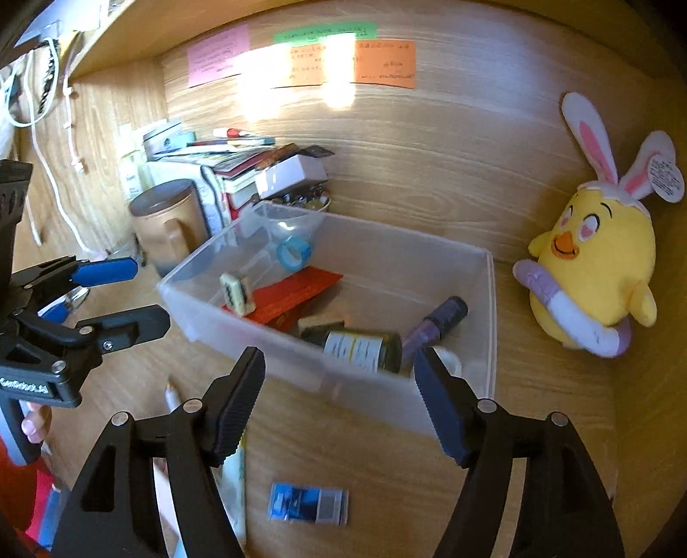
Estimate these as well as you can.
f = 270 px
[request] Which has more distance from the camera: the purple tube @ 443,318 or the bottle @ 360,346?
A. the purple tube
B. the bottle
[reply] A.
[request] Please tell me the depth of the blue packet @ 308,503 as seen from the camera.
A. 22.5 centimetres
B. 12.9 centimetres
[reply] B.
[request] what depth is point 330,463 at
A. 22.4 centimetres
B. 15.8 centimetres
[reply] B.
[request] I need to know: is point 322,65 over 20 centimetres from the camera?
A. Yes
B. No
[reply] A.
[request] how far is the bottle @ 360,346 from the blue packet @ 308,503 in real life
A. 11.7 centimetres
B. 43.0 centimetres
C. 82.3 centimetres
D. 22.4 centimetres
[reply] A.
